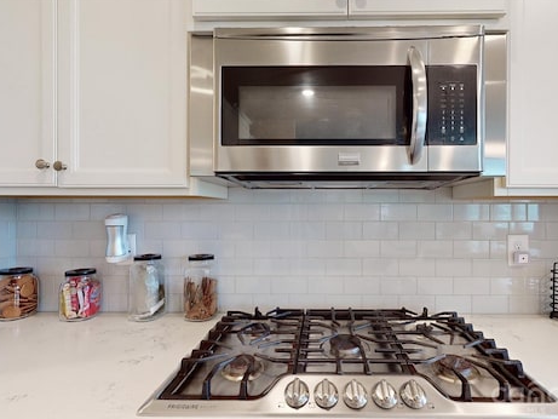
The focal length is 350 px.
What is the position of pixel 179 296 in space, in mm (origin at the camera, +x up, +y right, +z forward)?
(-346, -389, 1453)

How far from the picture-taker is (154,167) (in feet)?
3.67

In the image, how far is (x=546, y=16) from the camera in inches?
38.0

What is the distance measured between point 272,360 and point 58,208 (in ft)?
3.67

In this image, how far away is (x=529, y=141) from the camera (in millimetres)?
977

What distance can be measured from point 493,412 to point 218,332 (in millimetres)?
793

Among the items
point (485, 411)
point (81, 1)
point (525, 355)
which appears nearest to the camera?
point (485, 411)

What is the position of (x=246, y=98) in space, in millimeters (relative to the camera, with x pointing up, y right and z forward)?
(321, -90, 1032)

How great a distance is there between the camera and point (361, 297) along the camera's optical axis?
135cm

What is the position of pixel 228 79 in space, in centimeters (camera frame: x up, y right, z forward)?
(38, -14, 104)

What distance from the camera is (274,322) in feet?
4.05

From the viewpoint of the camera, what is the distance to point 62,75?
1.14 m

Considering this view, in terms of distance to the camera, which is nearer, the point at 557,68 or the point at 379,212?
the point at 557,68

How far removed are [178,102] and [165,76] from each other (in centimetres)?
9

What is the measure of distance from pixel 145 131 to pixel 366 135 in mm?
663

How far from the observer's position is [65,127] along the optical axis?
114 centimetres

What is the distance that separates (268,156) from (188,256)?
64cm

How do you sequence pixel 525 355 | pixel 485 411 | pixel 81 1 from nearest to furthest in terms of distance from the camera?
pixel 485 411 → pixel 525 355 → pixel 81 1

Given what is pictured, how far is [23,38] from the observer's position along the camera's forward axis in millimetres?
1163

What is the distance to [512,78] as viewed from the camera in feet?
3.21

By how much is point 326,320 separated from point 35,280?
1153 millimetres

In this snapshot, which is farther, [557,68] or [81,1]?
[81,1]
